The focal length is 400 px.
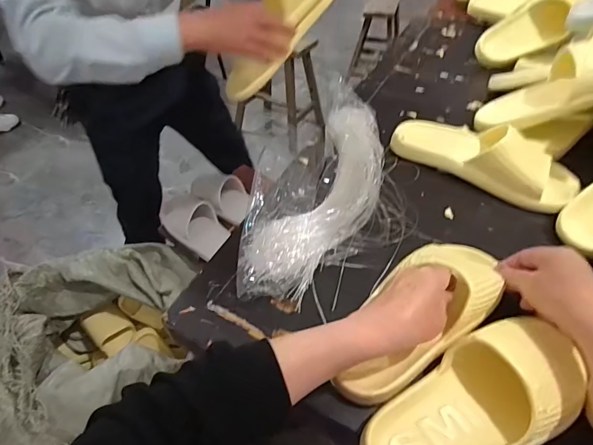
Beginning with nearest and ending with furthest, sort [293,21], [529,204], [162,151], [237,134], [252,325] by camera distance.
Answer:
1. [252,325]
2. [529,204]
3. [293,21]
4. [237,134]
5. [162,151]

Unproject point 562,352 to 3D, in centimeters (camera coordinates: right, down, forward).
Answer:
(25.4, 12.6, 41.4)

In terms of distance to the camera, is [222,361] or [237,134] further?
[237,134]

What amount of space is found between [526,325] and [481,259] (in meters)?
0.086

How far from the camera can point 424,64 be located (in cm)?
89.2

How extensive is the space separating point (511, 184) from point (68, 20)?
2.304 ft

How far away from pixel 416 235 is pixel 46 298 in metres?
0.862

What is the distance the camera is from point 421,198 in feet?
1.986

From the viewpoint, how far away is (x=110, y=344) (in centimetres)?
101.5

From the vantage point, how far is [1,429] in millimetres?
664

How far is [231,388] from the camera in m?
0.349

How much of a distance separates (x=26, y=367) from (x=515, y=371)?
2.731 ft

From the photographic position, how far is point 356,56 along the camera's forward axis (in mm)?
2706

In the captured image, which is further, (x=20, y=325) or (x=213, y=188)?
(x=213, y=188)

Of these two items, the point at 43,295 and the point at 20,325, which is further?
the point at 43,295

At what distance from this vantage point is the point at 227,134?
1.350m

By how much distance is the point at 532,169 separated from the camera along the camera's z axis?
586mm

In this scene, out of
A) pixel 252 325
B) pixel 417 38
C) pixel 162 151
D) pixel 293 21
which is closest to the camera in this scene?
pixel 252 325

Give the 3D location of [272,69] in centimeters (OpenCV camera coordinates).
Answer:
(-4.7, -26.8, 70.7)

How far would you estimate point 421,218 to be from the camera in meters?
0.577

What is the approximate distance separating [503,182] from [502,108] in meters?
0.182

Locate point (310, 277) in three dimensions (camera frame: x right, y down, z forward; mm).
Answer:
(13, 66, 477)

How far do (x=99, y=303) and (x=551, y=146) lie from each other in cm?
100.6
